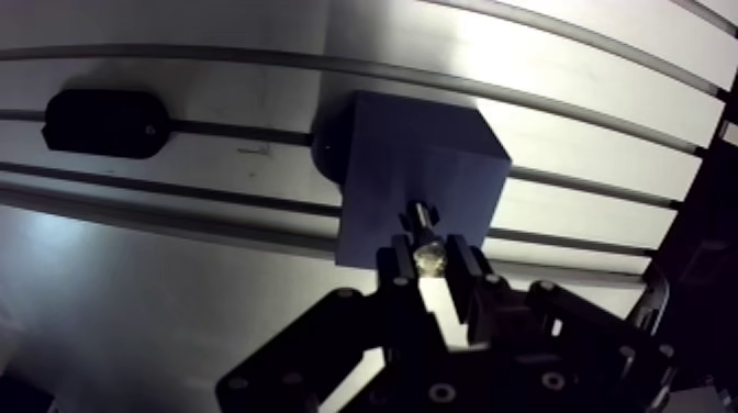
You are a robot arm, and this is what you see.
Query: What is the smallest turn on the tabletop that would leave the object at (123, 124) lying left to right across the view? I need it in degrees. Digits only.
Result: 11
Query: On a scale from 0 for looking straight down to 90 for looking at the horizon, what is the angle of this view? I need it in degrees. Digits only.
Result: 31
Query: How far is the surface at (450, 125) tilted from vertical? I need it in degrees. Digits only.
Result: 1
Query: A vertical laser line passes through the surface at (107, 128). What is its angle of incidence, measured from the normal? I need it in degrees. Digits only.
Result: 12
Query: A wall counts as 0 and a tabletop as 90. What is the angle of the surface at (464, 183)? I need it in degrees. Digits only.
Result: 87
